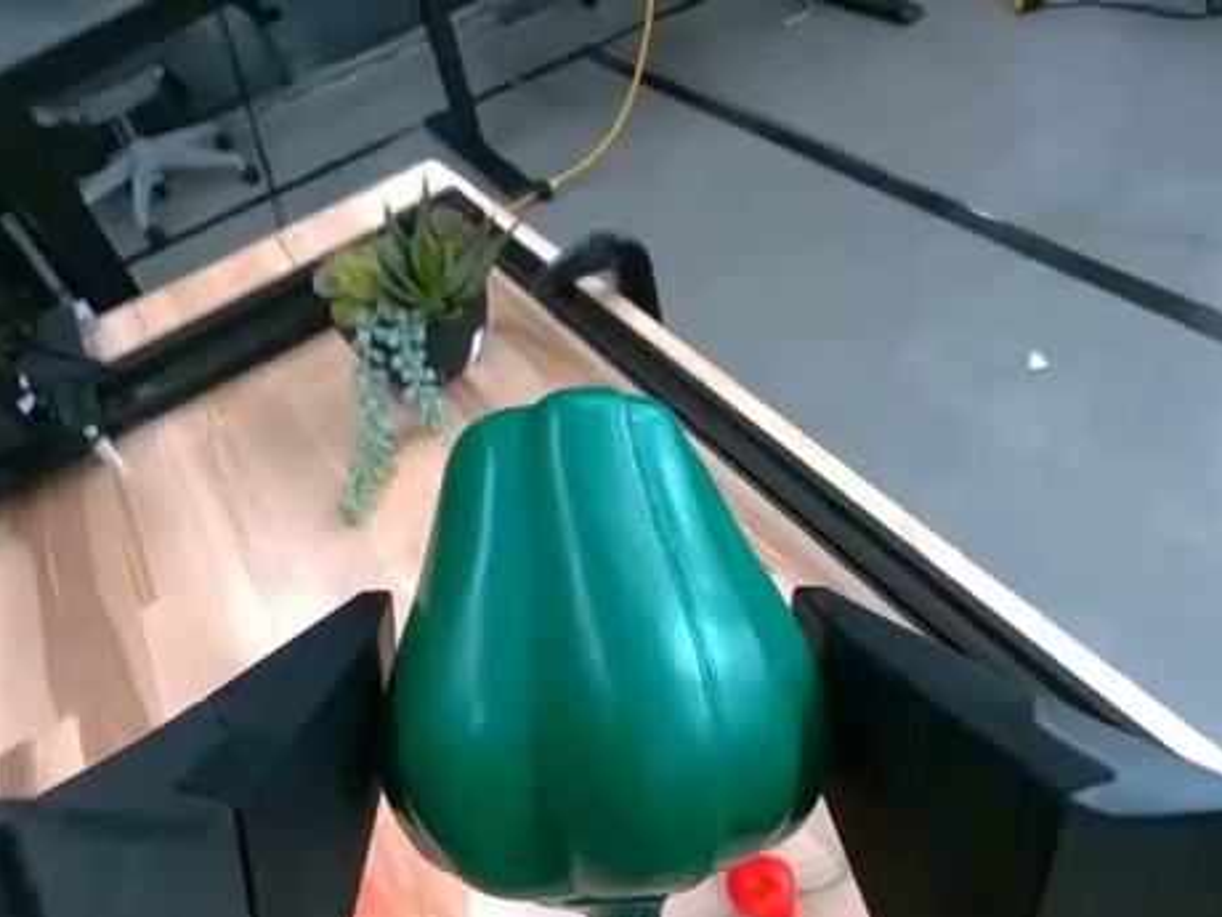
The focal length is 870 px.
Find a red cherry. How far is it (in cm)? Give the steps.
Location: (761, 889)
Edge pixels: (729, 891), (795, 891)
Apparent size = 795 - 729 = 66 px
True size ≈ 2.3 cm
Distance from the camera = focal length · true size / apparent size = 870 · 2.3 / 66 = 30.3 cm
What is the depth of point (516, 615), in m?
0.08
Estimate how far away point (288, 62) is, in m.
3.48
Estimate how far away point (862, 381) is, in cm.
176.2
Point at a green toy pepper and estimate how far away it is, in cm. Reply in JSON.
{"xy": [607, 705], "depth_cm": 7.8}
